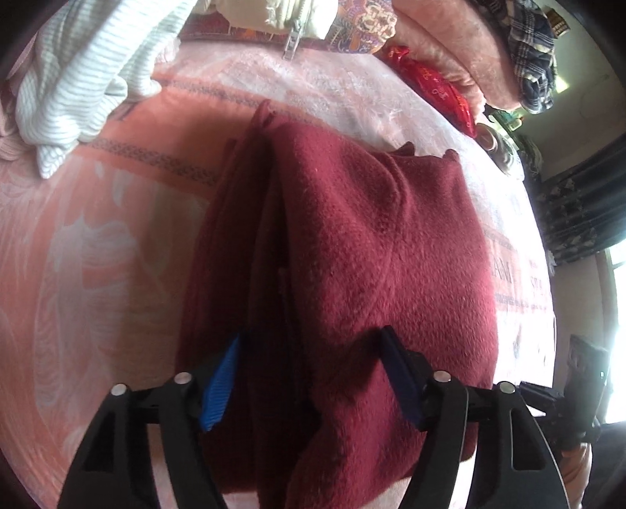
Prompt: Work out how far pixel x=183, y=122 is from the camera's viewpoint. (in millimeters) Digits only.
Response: 169

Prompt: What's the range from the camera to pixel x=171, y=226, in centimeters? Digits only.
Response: 14.7

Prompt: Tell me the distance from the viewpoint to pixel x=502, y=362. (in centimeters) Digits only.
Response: 26.5

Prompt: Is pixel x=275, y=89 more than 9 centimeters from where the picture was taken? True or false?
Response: true

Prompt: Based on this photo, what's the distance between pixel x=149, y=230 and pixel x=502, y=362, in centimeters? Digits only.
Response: 46.3

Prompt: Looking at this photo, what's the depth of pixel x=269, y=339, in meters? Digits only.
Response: 0.120

